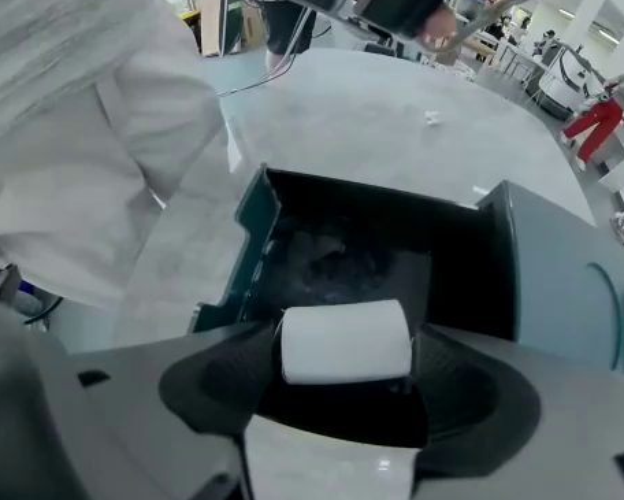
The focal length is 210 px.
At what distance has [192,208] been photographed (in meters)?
0.206

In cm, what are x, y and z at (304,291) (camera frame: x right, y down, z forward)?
(-0.6, 3.3, 16.7)

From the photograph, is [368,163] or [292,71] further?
[292,71]

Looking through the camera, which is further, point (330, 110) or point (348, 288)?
point (330, 110)

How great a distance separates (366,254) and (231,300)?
109 millimetres

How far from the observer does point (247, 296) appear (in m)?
0.144

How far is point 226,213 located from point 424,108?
1.092 feet

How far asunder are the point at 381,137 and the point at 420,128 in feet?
0.241

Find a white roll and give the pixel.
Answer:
[346,340]

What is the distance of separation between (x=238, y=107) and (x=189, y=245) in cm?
22.2

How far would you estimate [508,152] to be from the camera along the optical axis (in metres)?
0.222

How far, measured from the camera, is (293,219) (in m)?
0.170

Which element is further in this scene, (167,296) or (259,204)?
(167,296)

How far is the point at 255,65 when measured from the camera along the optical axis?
153.3 centimetres

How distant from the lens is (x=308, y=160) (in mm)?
221

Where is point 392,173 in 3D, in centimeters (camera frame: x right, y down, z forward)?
(9.0, -8.7, 21.1)

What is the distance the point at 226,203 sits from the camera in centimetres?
20.6

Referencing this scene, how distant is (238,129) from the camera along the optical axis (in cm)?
24.6
